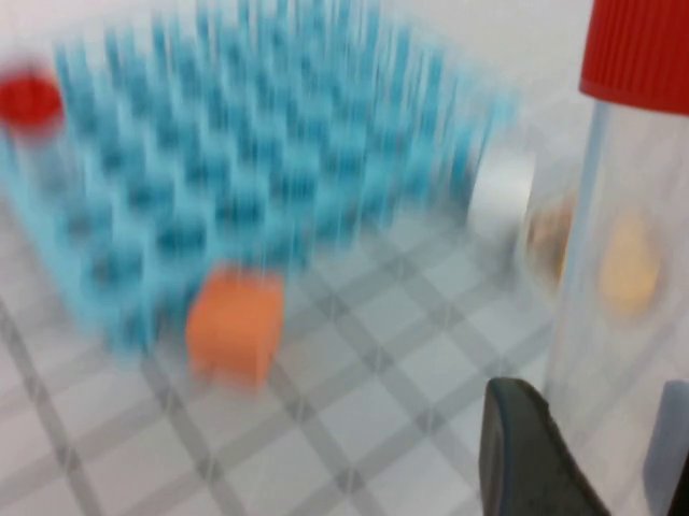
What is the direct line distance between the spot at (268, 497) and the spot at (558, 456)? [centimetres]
23.9 cm
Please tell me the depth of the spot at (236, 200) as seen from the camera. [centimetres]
37.1 cm
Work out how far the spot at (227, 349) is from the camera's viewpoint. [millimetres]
314 mm
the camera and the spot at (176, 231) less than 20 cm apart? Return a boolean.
False
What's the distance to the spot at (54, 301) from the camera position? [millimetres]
380 mm
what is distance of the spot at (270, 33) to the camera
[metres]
0.545 m
